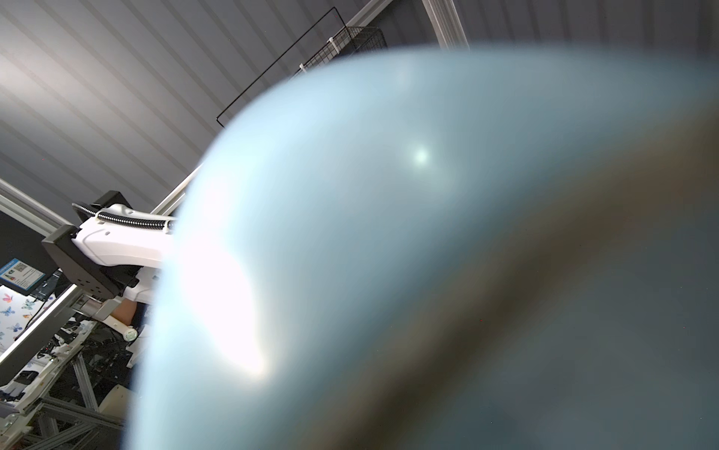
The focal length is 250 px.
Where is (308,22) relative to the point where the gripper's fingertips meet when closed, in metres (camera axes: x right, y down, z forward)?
(-0.086, -0.472, 0.482)

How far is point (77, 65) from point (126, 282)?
0.46 meters

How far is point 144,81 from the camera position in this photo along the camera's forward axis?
0.54m

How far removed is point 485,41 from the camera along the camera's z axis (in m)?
0.62

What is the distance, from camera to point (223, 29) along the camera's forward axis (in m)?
0.54

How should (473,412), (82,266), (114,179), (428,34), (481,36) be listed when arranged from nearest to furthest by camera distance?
(473,412) → (82,266) → (114,179) → (481,36) → (428,34)

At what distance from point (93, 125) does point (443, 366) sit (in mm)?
773

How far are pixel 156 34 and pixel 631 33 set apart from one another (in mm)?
855

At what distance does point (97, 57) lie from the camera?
504mm

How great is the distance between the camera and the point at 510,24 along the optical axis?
54.7cm

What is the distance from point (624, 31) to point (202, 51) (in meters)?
0.78

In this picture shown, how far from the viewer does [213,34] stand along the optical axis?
53.9 cm

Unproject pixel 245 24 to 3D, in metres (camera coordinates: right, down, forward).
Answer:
(-0.218, -0.395, 0.548)

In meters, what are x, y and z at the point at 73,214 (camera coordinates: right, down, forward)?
(-0.642, -0.011, 0.592)

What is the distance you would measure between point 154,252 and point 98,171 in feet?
1.54

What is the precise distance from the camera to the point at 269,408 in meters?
0.08

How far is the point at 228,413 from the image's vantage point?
98 millimetres

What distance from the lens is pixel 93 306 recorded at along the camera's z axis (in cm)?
71.9

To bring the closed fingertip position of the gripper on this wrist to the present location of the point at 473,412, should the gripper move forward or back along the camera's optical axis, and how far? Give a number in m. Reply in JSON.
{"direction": "back", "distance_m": 0.018}

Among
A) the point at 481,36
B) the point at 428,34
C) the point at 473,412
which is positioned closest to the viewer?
the point at 473,412

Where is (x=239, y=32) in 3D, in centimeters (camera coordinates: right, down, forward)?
(-23.3, -38.2, 54.9)

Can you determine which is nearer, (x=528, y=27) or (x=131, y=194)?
(x=528, y=27)

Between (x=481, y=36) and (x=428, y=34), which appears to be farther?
(x=428, y=34)

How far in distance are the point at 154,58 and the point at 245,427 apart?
69.9 centimetres

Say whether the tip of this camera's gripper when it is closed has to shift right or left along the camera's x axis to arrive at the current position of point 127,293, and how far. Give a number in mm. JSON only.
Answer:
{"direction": "left", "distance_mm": 307}

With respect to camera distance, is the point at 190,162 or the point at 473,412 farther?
the point at 190,162

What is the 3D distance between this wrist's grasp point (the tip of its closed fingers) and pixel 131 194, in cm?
73.7
